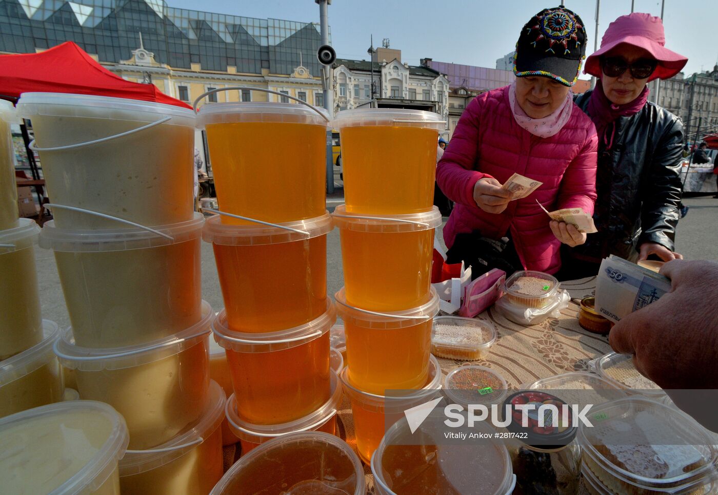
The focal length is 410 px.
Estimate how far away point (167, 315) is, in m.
0.611
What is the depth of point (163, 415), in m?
0.611
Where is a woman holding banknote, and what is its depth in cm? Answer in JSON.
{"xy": [527, 151], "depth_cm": 112.7}
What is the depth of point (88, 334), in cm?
58.5
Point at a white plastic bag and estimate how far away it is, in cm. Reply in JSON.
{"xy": [533, 311], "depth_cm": 100.7}
